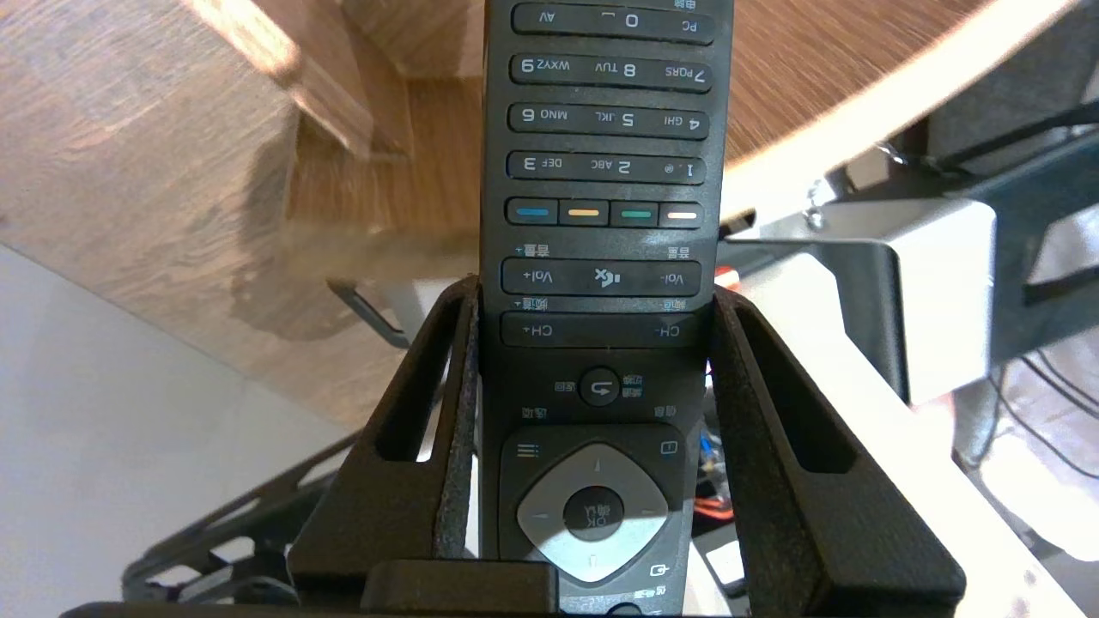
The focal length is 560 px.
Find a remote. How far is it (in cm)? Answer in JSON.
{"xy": [602, 172], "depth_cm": 10.3}
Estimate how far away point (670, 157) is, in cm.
10.4
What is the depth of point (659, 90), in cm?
10.3
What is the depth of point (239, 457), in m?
0.94
